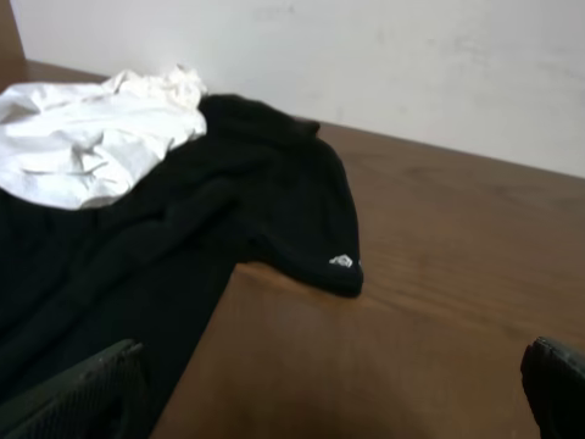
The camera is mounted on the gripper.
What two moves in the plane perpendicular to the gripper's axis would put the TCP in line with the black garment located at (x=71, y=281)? left 0.179 metres, down 0.080 metres
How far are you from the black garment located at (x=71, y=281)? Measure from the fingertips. around 0.245 metres
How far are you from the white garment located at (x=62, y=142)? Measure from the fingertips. around 0.375 metres
